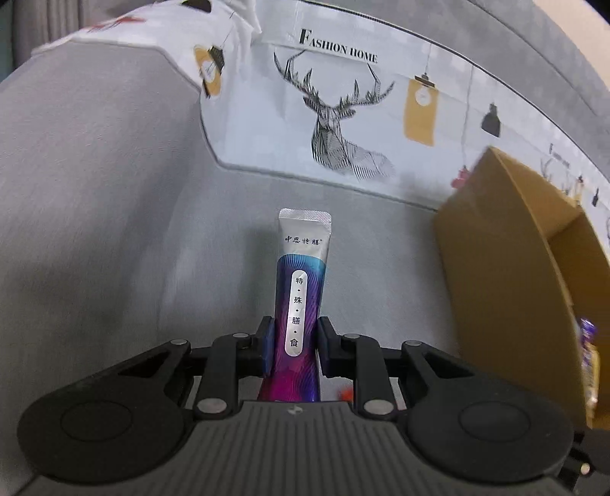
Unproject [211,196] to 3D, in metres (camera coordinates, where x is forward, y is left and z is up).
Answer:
(0.287, 0.091, 0.063)

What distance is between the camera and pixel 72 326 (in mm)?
93

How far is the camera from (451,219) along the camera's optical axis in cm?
32.3

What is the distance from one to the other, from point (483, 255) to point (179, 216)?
30.8 centimetres

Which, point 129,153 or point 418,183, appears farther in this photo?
point 418,183

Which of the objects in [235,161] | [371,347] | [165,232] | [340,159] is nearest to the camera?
[371,347]

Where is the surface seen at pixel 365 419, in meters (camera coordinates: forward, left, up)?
(0.057, -0.016, -0.038)

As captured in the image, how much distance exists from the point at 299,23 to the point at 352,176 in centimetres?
27.0

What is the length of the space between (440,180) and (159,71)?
16.60 inches

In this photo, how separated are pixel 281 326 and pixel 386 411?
99 mm

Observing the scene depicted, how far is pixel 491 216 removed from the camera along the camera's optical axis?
250 mm

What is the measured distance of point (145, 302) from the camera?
18.0 cm

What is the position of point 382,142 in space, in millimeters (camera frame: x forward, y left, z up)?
(404, -132, 176)

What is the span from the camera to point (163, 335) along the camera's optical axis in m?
0.202

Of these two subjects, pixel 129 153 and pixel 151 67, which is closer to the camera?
pixel 129 153

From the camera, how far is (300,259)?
173mm

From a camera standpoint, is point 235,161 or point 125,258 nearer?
point 125,258

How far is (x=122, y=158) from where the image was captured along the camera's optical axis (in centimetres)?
13.2

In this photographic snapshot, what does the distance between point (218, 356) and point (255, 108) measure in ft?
1.218

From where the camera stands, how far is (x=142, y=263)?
173 millimetres

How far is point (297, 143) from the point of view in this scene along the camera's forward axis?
1.209 feet

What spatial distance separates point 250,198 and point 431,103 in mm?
367

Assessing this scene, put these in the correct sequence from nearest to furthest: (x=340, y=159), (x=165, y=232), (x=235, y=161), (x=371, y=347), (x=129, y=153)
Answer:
(x=371, y=347)
(x=129, y=153)
(x=165, y=232)
(x=235, y=161)
(x=340, y=159)
